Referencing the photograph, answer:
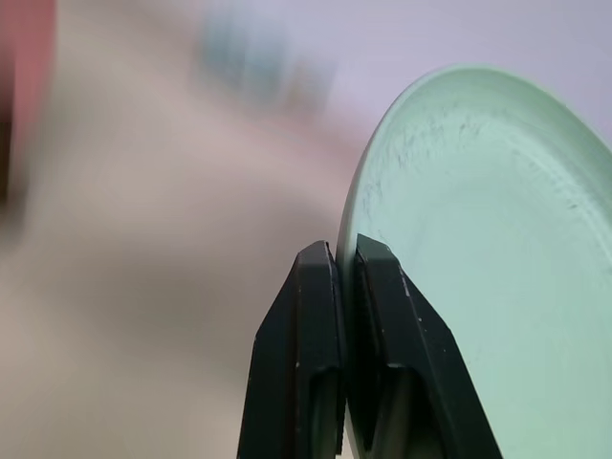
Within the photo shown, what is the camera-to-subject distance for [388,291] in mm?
71

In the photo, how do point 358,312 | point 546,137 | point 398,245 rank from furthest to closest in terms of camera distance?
point 546,137 > point 398,245 > point 358,312

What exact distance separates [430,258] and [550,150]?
4.11 inches

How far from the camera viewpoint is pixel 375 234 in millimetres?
118

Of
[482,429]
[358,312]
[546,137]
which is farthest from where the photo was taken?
[546,137]

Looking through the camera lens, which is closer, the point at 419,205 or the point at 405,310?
the point at 405,310

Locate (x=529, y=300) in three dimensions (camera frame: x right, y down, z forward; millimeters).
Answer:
(88, 28, 145)

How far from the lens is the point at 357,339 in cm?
7.5

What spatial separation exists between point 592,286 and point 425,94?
125 millimetres

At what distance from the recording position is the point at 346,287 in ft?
0.26

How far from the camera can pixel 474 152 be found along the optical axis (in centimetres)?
15.4

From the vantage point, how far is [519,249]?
0.16m

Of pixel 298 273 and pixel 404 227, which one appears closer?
pixel 298 273

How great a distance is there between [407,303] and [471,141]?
110 mm

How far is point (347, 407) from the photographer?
0.07 meters

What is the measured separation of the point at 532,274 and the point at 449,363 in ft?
0.38

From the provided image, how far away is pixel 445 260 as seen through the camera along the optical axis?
0.13 metres

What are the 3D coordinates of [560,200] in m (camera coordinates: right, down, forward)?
(0.128, -0.015, 0.184)

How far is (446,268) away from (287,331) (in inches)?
3.26

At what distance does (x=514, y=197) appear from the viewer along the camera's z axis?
166mm

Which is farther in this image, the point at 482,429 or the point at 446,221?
the point at 446,221

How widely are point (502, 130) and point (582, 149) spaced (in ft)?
0.19

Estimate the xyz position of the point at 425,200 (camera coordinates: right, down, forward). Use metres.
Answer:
(0.044, -0.011, 0.134)
